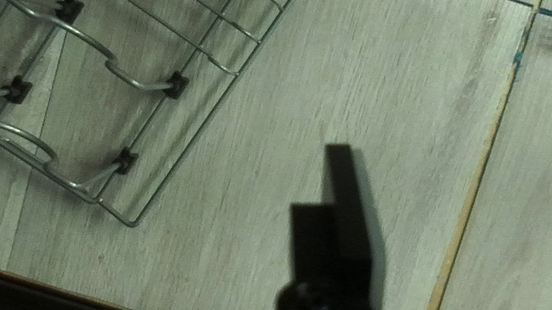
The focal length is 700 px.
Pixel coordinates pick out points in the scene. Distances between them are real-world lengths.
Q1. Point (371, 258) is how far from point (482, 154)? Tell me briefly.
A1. Straight line: 41.4 cm.

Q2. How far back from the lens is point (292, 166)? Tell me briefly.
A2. Close to 50.6 cm.

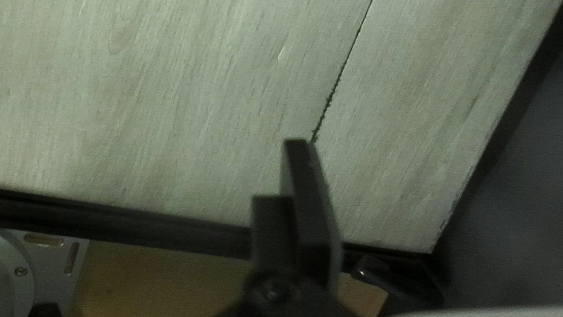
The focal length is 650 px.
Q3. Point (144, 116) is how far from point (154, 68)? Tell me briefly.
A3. Straight line: 3.6 cm.

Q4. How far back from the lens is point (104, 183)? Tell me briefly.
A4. Close to 46.7 cm.

